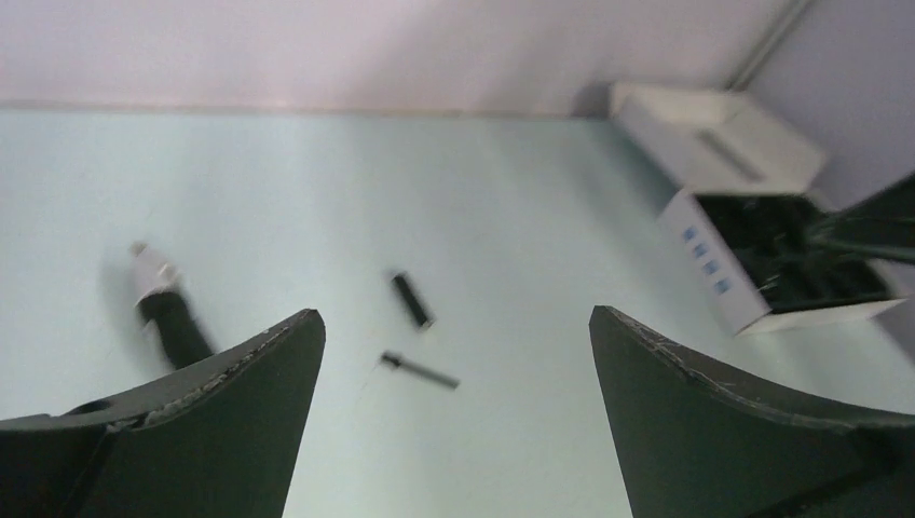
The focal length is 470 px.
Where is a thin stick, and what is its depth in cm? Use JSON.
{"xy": [418, 370], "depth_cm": 46.4}
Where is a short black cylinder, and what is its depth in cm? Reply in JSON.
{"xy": [412, 300], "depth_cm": 49.6}
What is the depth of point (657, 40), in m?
0.759
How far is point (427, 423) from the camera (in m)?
0.435
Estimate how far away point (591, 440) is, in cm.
46.5
